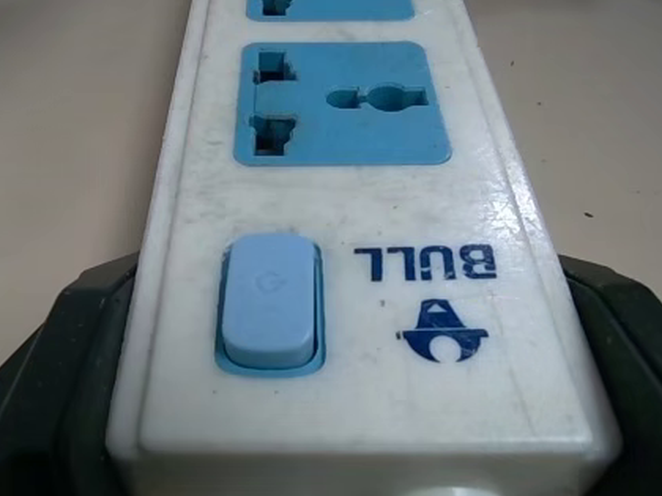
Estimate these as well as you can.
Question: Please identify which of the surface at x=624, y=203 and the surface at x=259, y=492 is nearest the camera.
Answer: The surface at x=259, y=492.

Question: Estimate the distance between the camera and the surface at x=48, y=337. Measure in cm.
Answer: 6.9 centimetres.

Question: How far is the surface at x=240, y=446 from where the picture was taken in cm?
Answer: 6.4 centimetres.

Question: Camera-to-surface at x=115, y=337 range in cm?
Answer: 7.3 centimetres.

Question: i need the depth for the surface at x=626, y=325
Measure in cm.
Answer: 7.4 centimetres.

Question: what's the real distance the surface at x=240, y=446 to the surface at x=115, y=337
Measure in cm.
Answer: 2.1 centimetres.

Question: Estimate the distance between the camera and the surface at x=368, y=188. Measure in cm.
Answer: 8.8 centimetres.

